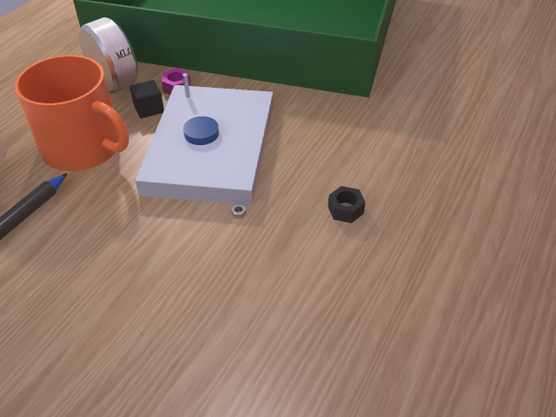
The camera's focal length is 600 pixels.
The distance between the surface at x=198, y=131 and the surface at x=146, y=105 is 3.7 in.
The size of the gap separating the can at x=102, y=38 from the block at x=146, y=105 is 0.4 in.
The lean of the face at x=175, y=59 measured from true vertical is 0°.
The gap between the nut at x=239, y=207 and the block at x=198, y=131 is 0.3 in.
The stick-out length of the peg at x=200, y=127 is 0.4 in.
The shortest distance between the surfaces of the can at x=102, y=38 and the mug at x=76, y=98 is 1.4 in.
